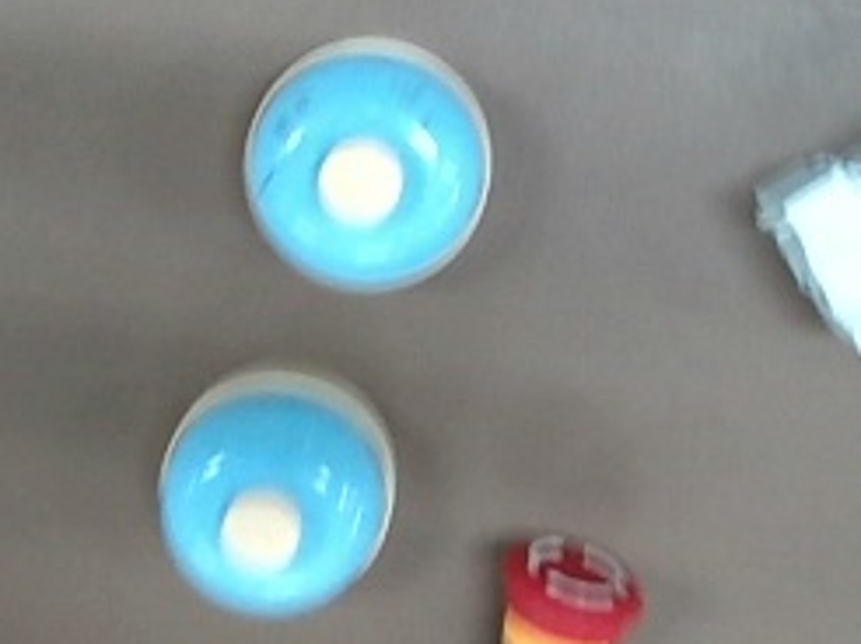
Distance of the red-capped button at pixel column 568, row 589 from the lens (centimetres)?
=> 35.4
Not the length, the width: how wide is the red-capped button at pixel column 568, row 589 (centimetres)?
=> 3.7
